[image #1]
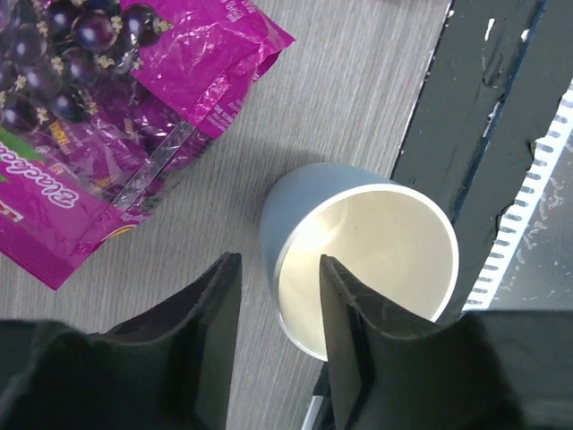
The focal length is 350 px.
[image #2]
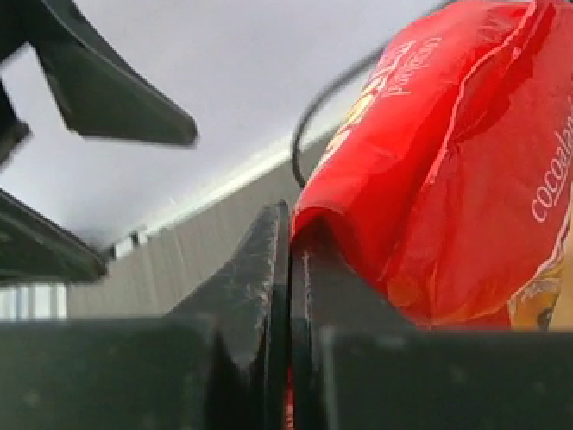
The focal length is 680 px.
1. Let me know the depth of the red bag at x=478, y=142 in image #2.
134 millimeters.
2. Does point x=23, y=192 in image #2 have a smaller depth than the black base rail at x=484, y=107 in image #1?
No.
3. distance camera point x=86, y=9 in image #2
542 millimeters.
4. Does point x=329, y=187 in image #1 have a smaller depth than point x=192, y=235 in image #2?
Yes.
